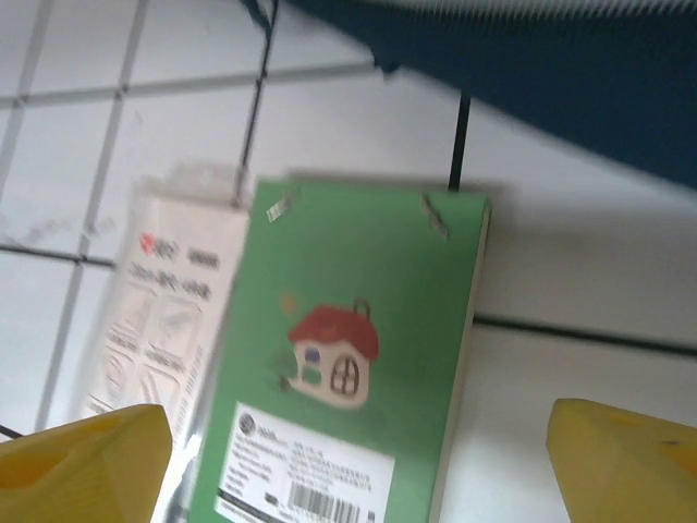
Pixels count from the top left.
The surface at (611,375) and the surface at (109,153) sit about 10.4 in from each other.
The image puts the surface at (611,375) at a depth of 5.1 in.
The surface at (93,175) sits 9.7 in from the camera.
The image puts the surface at (109,153) at a depth of 9.6 in.
Between the surface at (81,275) and the surface at (634,300), the one that comes first in depth is the surface at (634,300).
The surface at (301,420) is at a depth of 6.0 in.
A string stretched from the surface at (93,175) to the surface at (634,300) would measure 10.6 in.
